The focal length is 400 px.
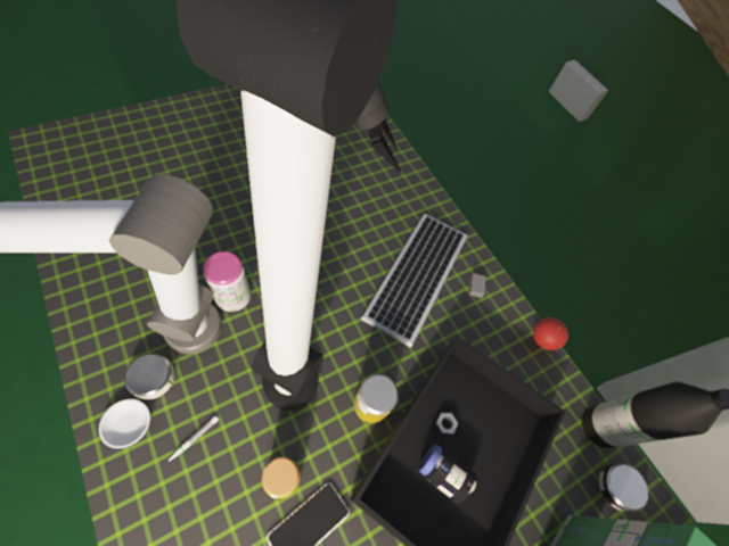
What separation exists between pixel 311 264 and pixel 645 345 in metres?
2.25

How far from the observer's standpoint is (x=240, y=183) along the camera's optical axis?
3.556ft

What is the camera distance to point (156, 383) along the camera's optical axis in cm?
78.5

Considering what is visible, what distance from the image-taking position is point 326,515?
2.425 ft

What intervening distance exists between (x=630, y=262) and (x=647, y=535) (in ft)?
6.86

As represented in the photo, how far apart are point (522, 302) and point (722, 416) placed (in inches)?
41.44

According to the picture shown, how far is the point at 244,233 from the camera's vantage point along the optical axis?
1.01 metres

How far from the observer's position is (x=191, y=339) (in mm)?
778

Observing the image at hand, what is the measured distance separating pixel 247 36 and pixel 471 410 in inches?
32.83

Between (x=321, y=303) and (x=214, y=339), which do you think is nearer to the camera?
(x=214, y=339)

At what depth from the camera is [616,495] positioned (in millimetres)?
794

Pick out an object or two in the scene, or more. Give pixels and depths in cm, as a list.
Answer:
- jar (448, 473): 74.5 cm
- can (149, 375): 79.0 cm
- bottle (654, 415): 70.3 cm

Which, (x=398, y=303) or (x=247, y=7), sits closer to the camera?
(x=247, y=7)

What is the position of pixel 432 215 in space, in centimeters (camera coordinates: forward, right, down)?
(111.5, 18.7, -15.9)

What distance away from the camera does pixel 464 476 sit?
29.40 inches

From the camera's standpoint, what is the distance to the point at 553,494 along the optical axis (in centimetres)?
81.3

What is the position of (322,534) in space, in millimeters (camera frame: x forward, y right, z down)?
(725, -75, 470)

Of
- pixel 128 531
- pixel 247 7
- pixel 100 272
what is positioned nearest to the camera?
pixel 247 7
